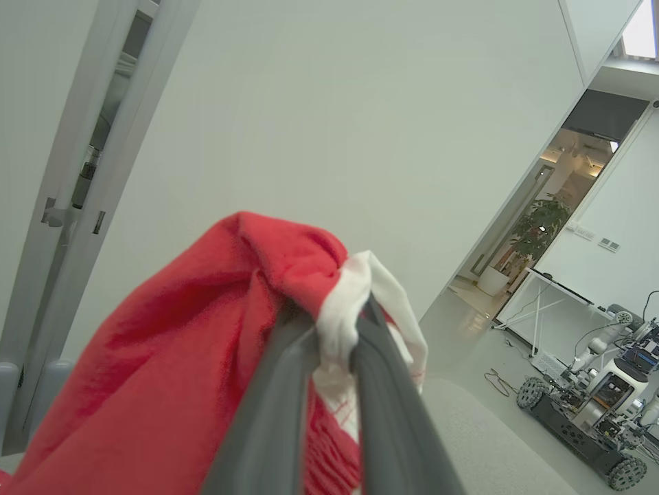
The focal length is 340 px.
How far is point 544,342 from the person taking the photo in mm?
3099

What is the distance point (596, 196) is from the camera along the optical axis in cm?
316.0

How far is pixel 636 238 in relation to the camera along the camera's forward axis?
283.5 cm

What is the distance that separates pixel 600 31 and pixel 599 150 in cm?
327.7

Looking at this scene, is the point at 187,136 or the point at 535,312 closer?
the point at 187,136

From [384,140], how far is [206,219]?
36.8cm

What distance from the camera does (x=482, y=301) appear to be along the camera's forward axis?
13.214 feet

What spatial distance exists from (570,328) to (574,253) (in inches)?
27.91

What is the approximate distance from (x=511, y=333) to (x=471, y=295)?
671 mm

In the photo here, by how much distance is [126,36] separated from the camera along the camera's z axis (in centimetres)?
36.8

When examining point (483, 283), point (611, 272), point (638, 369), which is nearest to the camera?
point (638, 369)

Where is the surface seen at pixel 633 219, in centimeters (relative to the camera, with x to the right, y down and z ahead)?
(262.0, -24.0, 288.6)

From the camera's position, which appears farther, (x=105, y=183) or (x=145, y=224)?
(x=145, y=224)

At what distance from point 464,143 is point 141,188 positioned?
2.297 feet

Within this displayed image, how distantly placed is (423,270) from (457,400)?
363 millimetres

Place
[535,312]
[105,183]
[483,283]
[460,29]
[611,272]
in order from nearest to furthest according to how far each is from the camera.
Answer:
[105,183], [460,29], [611,272], [535,312], [483,283]

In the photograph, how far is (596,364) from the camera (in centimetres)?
186.7

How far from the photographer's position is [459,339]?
267.3cm

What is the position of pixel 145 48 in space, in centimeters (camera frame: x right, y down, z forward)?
(-21.9, -23.7, 38.4)

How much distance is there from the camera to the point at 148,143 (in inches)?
17.34

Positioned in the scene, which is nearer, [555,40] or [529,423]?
[555,40]

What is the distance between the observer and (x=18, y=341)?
465 mm

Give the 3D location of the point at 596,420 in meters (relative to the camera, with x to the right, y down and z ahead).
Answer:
(1.416, 0.915, 1.763)
